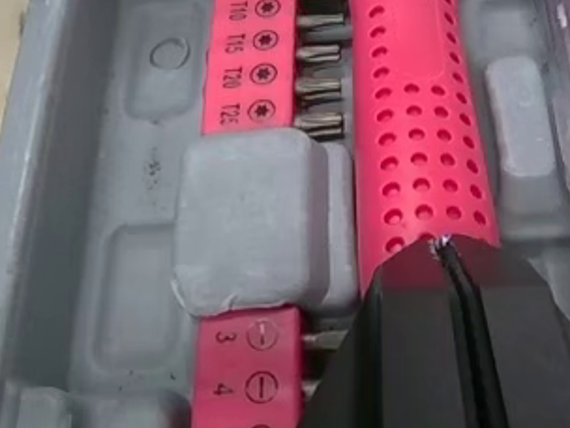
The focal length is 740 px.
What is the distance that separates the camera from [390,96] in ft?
0.400

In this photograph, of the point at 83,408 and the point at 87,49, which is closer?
the point at 83,408

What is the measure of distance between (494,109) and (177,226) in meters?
0.058

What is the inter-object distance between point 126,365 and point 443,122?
0.066m

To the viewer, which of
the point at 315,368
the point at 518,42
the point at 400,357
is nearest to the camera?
the point at 400,357

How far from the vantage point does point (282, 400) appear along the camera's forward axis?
107 millimetres

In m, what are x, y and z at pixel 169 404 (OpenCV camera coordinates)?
(-0.017, 0.029, 0.115)

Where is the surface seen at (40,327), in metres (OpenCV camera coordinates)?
(-0.039, 0.018, 0.123)

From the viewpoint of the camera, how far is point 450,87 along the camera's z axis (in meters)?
0.122

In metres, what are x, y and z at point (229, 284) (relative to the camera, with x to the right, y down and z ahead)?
(-0.008, 0.011, 0.114)

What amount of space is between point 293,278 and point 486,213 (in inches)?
1.26

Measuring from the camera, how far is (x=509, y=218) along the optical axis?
118 millimetres

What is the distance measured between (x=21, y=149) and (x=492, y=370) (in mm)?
95

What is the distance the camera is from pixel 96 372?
128 millimetres

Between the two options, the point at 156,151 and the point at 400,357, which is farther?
the point at 156,151

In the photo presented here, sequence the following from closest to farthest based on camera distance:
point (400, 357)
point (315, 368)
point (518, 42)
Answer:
1. point (400, 357)
2. point (315, 368)
3. point (518, 42)

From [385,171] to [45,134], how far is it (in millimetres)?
60

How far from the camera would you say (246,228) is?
0.118m

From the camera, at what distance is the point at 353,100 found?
12.9cm

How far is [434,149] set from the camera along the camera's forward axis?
11.6 centimetres

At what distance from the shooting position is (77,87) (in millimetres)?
142

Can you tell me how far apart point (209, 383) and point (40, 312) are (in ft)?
0.106
